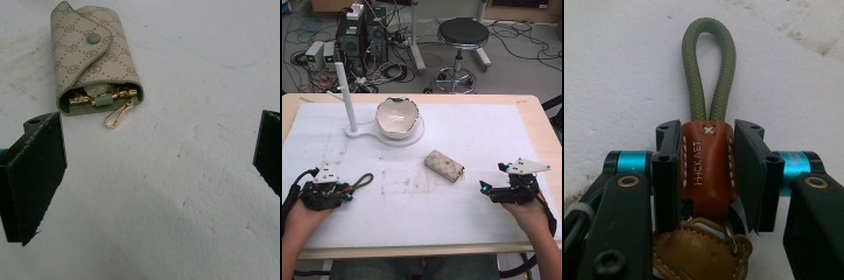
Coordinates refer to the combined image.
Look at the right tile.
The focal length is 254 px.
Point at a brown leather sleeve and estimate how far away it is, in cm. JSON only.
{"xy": [706, 160], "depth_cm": 9.2}
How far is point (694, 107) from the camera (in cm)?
10.5
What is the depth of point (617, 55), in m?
0.14
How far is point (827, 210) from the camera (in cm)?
6.0
